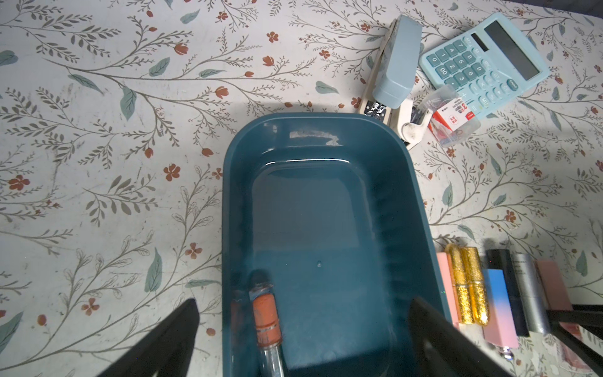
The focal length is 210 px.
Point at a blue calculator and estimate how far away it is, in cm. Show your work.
Pixel: (488, 62)
Edge pixels: (462, 33), (507, 102)
Apparent size = sqrt((507 - 462)**2 + (102 - 33)**2) = 82 px
Actual size ~ 11.8 cm
Depth = focal length * actual size / apparent size = 210 * 11.8 / 82 = 30.2 cm
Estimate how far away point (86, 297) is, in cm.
17.9
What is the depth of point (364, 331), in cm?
20.5
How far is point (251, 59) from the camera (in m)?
0.272
